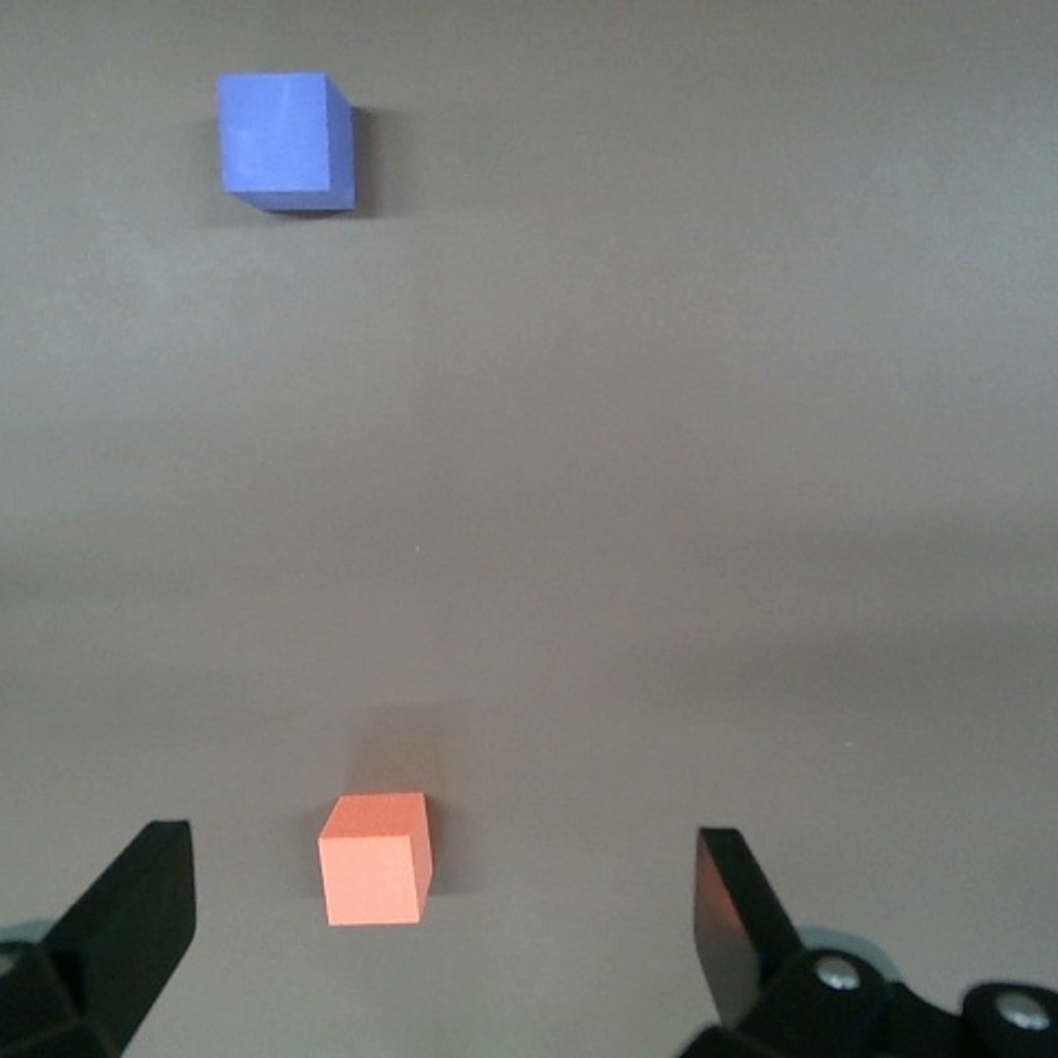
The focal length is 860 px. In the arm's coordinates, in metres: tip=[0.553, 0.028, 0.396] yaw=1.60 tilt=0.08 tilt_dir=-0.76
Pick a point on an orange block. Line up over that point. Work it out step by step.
Orange block: pixel (373, 847)
Where the gripper would land: (521, 517)
Gap right in the image ~ -0.096 m
Gap up in the image ~ -0.205 m
Image right, in the arm's axes = (cos(yaw), sin(yaw)) = (cos(1.60), sin(1.60)) = (-0.029, 1.000)
Image up, in the arm's axes = (-sin(yaw), cos(yaw)) = (-1.000, -0.029)
Move = gap right * image right + gap up * image up = -0.096 * (-0.029, 1.000) + (-0.205) * (-1.000, -0.029) = (0.208, -0.090) m
Goal = tip + move = (0.553, 0.028) + (0.208, -0.090) = (0.761, -0.062) m
Distance to move = sqrt(0.208**2 + (-0.090)**2) = 0.227 m
Lined up already (within 0.02 m)? 0.227 >= 0.02, so no
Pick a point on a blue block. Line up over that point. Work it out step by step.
Blue block: pixel (285, 122)
Where the gripper would land: (521, 517)
Gap right in the image ~ -0.122 m
Gap up in the image ~ 0.228 m
Image right, in the arm's axes = (cos(yaw), sin(yaw)) = (cos(1.60), sin(1.60)) = (-0.029, 1.000)
Image up, in the arm's axes = (-sin(yaw), cos(yaw)) = (-1.000, -0.029)
Move = gap right * image right + gap up * image up = -0.122 * (-0.029, 1.000) + 0.228 * (-1.000, -0.029) = (-0.224, -0.129) m
Goal = tip + move = (0.553, 0.028) + (-0.224, -0.129) = (0.329, -0.101) m
Distance to move = sqrt((-0.224)**2 + (-0.129)**2) = 0.258 m
Lined up already (within 0.02 m)? 0.258 >= 0.02, so no
